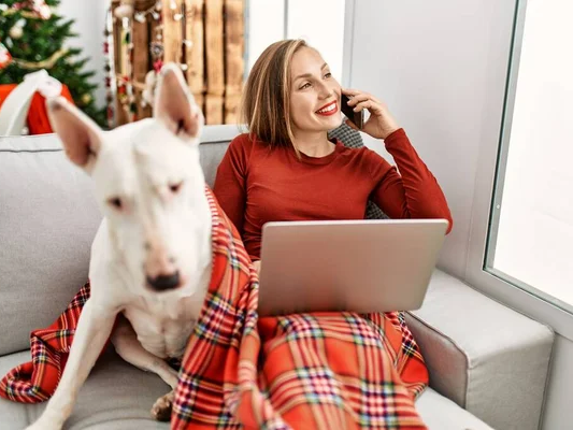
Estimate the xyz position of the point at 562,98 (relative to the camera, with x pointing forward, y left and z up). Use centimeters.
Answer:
(131, -66, 28)

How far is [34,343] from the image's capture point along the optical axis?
1268 mm

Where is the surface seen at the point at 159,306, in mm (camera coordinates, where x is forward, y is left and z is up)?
(1022, 234, -170)

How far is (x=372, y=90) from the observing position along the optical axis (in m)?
2.02

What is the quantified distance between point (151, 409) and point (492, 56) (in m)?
1.23

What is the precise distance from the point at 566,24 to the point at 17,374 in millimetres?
1495

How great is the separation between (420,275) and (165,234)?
0.56m

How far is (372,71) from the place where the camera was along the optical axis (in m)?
2.01

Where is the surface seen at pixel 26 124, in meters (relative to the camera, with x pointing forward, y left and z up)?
(3.60, 1.69, 0.59)

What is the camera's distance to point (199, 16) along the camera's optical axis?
3657mm

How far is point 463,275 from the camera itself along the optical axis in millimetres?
1654

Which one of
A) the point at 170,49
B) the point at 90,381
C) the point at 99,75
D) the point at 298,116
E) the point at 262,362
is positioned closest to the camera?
the point at 262,362

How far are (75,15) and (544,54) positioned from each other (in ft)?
15.0

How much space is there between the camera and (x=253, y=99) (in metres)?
1.60

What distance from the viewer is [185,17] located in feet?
12.0

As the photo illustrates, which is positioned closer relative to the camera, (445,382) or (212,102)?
(445,382)

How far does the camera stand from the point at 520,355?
4.27 ft

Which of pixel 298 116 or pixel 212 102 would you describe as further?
pixel 212 102

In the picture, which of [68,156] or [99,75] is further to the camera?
[99,75]

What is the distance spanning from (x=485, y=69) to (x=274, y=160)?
0.63m

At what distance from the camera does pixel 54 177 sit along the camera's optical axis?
55.0 inches

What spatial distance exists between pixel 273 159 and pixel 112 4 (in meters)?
3.50

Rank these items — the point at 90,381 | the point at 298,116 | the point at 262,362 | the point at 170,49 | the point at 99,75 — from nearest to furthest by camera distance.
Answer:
the point at 262,362, the point at 90,381, the point at 298,116, the point at 170,49, the point at 99,75
